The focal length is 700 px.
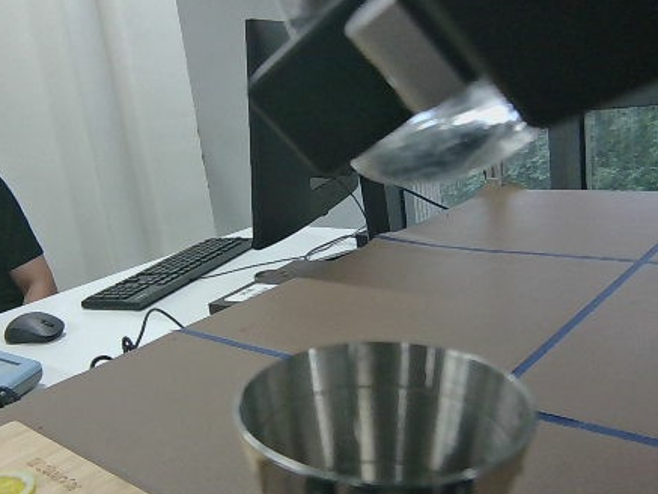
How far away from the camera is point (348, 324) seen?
77.4 cm

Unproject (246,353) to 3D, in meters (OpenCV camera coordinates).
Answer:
(-0.086, 0.111, 0.727)

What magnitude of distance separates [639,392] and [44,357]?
0.873 metres

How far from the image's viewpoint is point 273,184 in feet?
3.360

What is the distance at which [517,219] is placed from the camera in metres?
1.148

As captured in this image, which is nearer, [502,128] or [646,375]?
[502,128]

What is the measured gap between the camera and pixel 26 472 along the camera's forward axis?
507 mm

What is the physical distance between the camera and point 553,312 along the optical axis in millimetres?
734

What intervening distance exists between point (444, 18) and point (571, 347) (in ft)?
2.035

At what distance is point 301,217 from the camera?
1130 mm

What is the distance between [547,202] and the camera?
4.044 feet

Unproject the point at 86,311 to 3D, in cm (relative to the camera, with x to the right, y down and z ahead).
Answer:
(-45.0, 11.9, 129.3)

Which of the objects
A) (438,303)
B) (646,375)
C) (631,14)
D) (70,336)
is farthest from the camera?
(70,336)

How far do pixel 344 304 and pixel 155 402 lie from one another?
0.278 m

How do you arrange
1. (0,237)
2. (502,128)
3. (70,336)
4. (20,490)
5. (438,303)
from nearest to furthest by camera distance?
(502,128) → (20,490) → (438,303) → (70,336) → (0,237)

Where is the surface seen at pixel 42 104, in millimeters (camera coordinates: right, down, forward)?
(-1088, -541, 2669)

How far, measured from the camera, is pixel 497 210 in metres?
1.226

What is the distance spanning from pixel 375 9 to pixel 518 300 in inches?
28.58

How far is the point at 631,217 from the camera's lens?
105.8cm

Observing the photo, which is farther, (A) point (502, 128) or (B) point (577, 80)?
(A) point (502, 128)

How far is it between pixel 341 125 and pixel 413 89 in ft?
0.075

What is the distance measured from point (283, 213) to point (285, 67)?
0.957m
